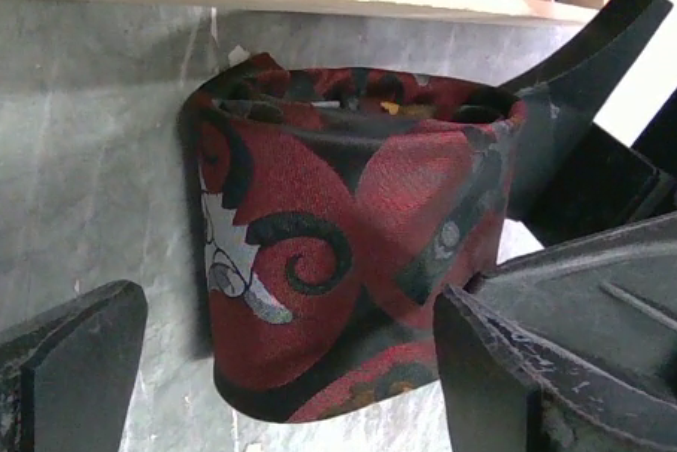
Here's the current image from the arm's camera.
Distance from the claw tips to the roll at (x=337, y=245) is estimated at 0.7 inches.
